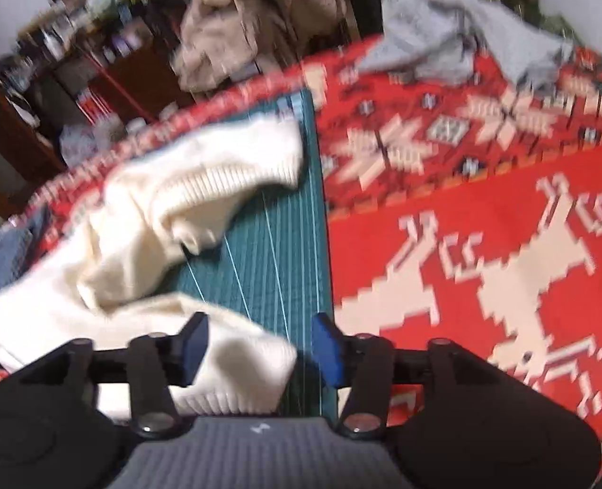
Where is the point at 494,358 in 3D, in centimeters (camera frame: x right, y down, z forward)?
(10.9, 6.3, 16.8)

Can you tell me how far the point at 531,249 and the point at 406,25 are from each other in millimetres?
328

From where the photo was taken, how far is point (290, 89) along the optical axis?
438 mm

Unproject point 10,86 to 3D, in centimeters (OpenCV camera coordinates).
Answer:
(-180.7, -100.6, 148.1)

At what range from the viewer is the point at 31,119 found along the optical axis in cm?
161.8

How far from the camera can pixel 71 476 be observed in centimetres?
3.5

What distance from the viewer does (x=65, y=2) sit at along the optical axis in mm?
1336

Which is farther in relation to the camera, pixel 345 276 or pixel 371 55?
pixel 371 55

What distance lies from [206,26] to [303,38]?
0.324 meters

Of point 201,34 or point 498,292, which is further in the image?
point 201,34

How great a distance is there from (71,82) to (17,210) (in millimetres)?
1031

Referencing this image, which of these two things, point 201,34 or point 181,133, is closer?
point 181,133

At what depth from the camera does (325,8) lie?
0.958m

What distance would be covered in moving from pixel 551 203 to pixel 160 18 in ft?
5.678

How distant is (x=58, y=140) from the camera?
1882 mm

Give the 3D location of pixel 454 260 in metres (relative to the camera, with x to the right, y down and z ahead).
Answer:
(0.100, 0.011, 0.214)

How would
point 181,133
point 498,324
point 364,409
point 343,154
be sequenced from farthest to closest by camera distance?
point 181,133 → point 343,154 → point 498,324 → point 364,409

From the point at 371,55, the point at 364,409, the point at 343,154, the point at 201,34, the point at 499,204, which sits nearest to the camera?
the point at 364,409

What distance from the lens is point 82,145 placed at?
6.233 feet

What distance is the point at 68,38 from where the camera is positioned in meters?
1.369

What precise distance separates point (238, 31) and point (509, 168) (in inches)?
35.62

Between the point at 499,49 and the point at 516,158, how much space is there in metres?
0.155

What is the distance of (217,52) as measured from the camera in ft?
3.004
